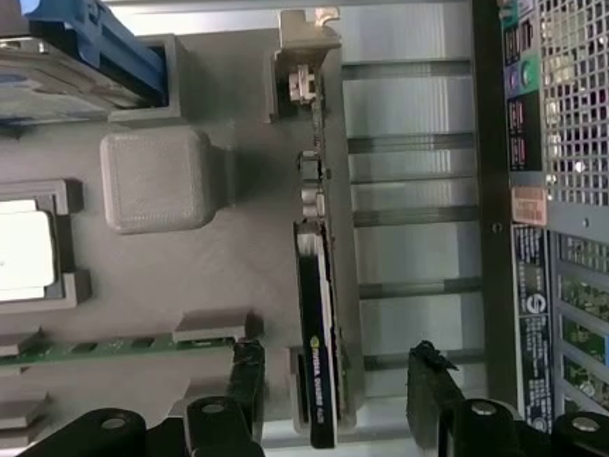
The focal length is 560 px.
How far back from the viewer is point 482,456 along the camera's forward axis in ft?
0.29

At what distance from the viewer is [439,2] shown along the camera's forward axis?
290mm

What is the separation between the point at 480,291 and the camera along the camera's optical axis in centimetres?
30.5

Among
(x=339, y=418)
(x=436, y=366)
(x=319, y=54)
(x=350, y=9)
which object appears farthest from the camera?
(x=350, y=9)

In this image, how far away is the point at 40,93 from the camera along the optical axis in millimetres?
201

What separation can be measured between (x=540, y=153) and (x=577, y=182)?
0.106ft

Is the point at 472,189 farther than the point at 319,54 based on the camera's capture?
Yes

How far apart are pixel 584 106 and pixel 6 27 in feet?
0.64

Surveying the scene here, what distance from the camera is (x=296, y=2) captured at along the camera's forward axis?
29.0 centimetres

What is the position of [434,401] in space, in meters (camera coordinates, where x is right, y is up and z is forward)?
(0.027, -0.036, 0.118)

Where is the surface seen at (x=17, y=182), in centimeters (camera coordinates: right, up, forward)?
(-14.6, 2.4, 28.3)

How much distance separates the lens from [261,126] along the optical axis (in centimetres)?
29.0

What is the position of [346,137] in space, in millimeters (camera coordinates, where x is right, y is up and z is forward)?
(22, 48, 292)

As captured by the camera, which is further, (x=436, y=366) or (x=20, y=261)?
(x=20, y=261)

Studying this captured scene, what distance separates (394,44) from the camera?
29.2 cm

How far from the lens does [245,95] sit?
28.8cm

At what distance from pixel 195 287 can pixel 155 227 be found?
5.78 inches

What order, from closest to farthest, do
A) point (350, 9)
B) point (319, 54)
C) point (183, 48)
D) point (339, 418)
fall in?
point (319, 54)
point (339, 418)
point (183, 48)
point (350, 9)

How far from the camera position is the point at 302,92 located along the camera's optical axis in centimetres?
21.3

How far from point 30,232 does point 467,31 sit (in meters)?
0.25

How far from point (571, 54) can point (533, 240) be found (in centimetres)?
10.6

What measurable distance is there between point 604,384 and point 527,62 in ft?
0.57

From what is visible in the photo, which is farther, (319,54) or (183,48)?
(183,48)
